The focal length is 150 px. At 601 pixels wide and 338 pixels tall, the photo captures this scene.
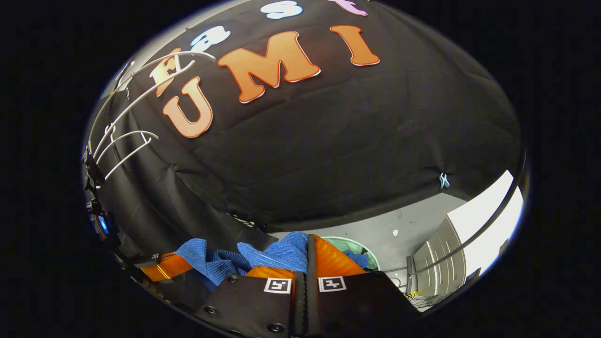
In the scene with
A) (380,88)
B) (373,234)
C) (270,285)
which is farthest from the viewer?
(373,234)

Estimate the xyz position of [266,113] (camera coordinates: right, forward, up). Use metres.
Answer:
(-0.146, 0.575, 0.277)

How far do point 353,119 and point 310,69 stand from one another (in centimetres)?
31.2

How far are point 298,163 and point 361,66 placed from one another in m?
0.611

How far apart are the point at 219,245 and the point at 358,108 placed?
1.262m

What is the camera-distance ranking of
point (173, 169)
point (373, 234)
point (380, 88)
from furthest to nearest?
point (373, 234) → point (173, 169) → point (380, 88)

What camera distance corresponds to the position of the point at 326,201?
91.3cm

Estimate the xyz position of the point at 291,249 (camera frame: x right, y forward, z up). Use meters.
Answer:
(-0.008, 0.101, -0.067)

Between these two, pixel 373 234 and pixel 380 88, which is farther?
pixel 373 234

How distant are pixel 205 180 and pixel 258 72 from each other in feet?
2.333

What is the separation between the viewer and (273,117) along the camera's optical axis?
58.8 centimetres

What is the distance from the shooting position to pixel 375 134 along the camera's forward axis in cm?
64.1

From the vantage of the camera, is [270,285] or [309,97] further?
[309,97]

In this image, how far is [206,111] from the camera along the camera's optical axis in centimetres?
51.1

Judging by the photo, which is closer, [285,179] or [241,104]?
[241,104]

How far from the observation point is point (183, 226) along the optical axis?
662 millimetres

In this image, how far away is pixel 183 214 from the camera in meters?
0.678

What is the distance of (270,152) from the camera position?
0.689 meters

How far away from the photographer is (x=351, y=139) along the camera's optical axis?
0.660 metres

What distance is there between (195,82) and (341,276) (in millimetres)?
797

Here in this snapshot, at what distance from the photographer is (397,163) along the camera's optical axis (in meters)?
0.736

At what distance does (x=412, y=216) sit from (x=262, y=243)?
3.919 feet

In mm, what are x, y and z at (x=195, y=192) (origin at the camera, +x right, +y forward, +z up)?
(-653, 748, -140)
